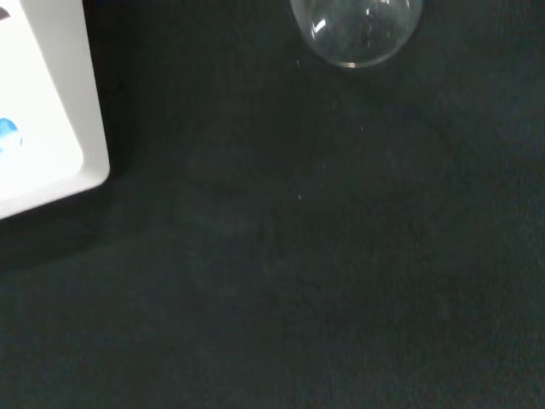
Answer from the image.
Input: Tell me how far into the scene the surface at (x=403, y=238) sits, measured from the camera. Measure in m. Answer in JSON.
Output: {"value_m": 0.188}
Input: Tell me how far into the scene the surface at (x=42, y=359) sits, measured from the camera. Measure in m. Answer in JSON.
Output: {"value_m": 0.207}
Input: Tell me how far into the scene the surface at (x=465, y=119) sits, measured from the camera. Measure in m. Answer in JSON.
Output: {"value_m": 0.194}
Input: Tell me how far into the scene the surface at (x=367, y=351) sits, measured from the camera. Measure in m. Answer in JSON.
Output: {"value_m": 0.181}
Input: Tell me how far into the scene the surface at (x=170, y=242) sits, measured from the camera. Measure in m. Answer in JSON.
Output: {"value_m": 0.207}
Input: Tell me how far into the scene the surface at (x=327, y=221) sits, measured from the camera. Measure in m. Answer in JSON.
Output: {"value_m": 0.195}
